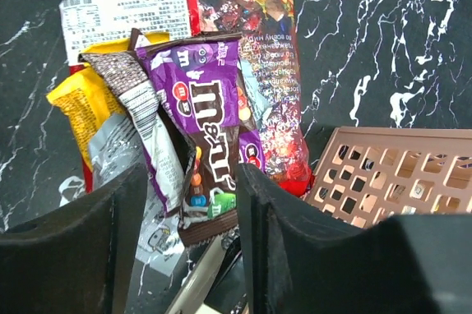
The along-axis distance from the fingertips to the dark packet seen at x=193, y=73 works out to 0.066 m.
